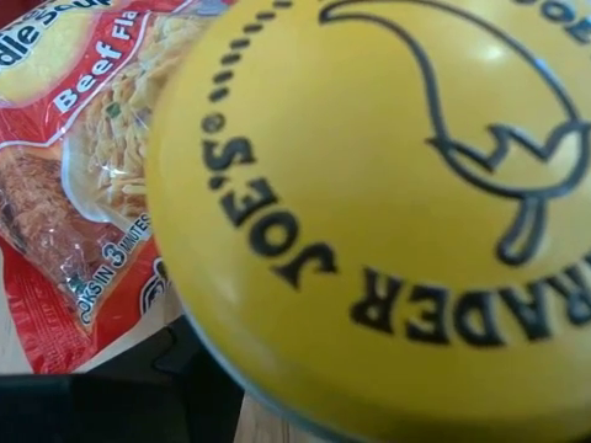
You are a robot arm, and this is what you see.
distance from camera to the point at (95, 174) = 12 centimetres
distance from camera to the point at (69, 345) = 10 centimetres
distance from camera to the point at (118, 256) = 11 centimetres
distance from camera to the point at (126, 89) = 12 centimetres
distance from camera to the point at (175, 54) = 12 centimetres
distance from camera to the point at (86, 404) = 4 centimetres
